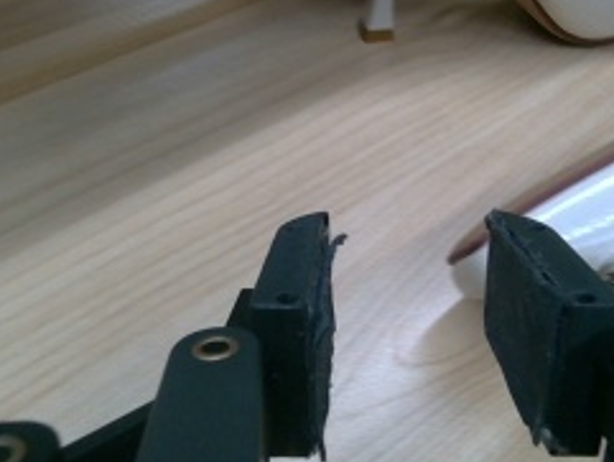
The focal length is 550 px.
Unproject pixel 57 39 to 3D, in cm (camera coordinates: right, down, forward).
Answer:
(-11.1, -8.5, 25.4)

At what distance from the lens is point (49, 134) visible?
0.230 metres

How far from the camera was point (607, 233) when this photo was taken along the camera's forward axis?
135mm

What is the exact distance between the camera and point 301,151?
0.739ft

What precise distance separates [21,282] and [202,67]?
0.405 feet

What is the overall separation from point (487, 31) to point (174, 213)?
187 mm

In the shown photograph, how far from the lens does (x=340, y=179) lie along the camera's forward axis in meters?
0.215

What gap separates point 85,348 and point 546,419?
0.462 ft

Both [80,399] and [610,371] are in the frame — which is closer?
[610,371]

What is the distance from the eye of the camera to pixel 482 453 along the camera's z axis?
0.152 meters

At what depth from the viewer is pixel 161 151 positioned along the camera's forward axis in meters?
0.225

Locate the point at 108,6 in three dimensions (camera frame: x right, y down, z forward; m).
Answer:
(-0.097, -0.110, 0.278)

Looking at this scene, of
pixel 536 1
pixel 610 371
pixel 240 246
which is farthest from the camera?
pixel 536 1

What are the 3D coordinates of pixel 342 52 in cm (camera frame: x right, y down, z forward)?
(1.8, -8.6, 26.7)

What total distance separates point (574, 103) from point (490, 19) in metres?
0.072

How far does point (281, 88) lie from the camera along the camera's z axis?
249 millimetres

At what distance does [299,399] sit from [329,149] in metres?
0.159

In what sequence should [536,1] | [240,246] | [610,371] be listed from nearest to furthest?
1. [610,371]
2. [240,246]
3. [536,1]

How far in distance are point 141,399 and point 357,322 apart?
0.224 feet

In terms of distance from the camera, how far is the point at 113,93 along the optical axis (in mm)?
246

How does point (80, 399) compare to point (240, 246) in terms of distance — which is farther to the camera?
point (240, 246)

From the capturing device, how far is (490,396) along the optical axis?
16.2 cm

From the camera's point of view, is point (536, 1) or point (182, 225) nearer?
point (182, 225)
